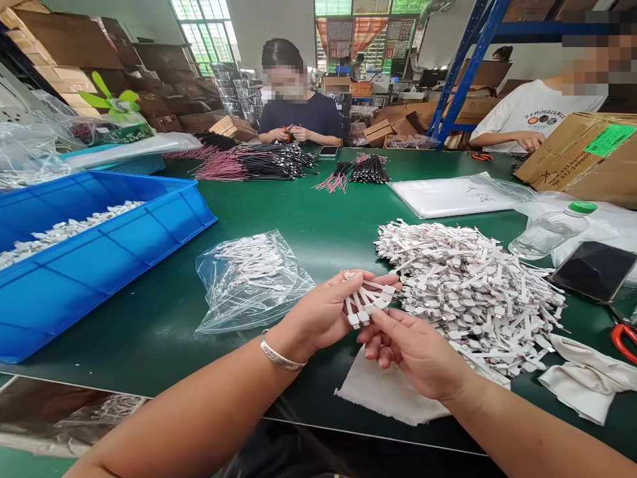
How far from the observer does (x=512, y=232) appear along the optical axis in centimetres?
50.5

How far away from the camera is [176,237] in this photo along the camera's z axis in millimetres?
456

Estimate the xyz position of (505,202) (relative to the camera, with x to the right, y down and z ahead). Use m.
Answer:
(0.523, -0.135, 0.532)

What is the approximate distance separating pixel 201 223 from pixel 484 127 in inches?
52.07

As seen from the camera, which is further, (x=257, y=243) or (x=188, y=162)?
(x=188, y=162)

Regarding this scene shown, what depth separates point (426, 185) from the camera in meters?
0.63

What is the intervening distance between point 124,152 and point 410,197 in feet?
3.06

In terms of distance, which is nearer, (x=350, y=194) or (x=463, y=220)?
(x=463, y=220)

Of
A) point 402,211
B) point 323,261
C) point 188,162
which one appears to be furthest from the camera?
point 188,162

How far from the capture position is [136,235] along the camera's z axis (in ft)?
1.27

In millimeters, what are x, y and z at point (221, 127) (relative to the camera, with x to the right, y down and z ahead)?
(-1071, -1662, 2377)

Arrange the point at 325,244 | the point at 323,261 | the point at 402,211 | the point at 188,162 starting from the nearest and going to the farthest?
the point at 323,261
the point at 325,244
the point at 402,211
the point at 188,162

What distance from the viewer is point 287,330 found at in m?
0.21

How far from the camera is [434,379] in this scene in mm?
179

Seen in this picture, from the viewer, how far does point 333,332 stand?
8.69 inches

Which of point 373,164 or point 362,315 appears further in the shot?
point 373,164

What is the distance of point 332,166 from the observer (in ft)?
2.82

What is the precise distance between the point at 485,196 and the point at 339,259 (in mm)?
527

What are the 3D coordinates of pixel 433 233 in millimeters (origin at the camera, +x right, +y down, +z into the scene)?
(203, -14, 346)

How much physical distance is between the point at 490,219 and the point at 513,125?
86.8 centimetres

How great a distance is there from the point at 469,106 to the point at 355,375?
2.22 m

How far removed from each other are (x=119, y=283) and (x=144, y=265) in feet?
0.16

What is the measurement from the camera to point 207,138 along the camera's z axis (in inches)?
41.77
